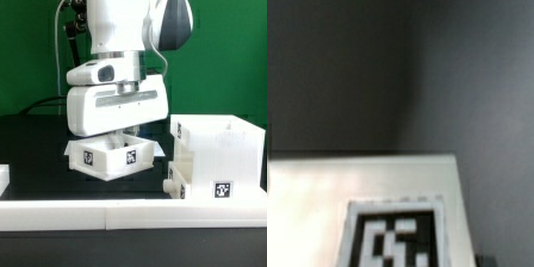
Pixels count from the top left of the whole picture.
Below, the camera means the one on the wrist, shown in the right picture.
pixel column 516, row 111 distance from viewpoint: 0.109 metres.
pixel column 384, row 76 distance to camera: 0.108 metres.
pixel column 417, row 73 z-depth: 0.107 metres.
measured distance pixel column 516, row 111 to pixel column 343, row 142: 0.075 metres.
